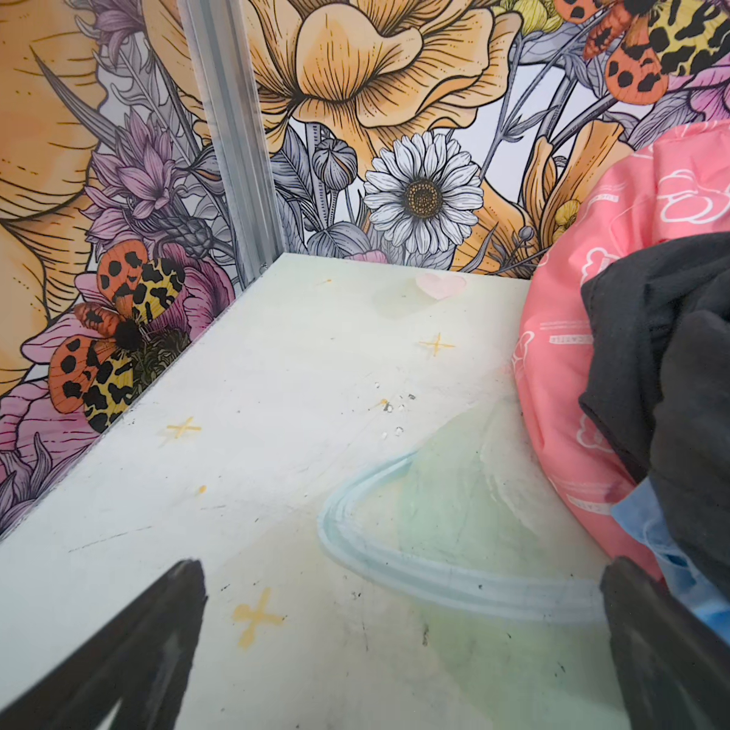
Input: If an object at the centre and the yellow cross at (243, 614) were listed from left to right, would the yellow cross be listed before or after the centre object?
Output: before
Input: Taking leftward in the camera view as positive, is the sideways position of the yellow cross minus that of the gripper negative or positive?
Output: positive
